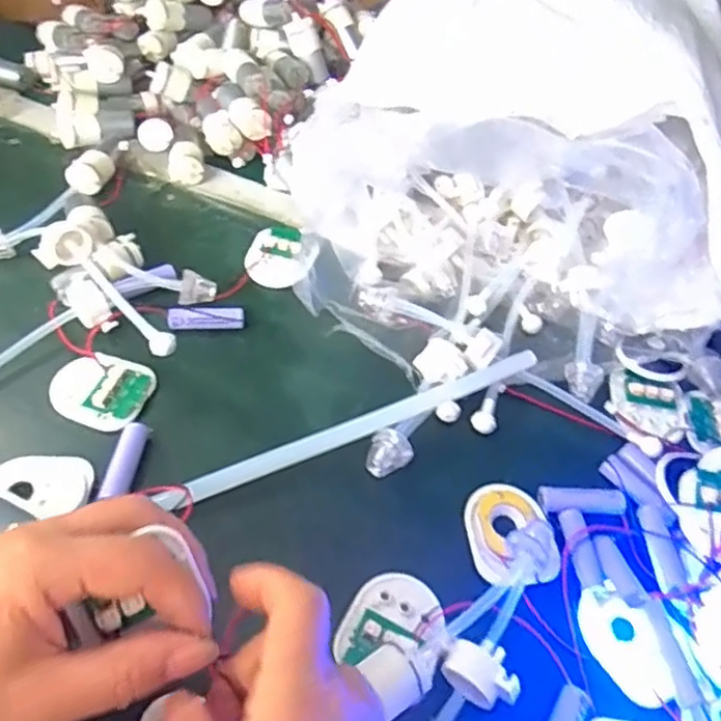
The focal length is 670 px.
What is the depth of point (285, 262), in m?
0.515
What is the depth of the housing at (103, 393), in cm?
41.9
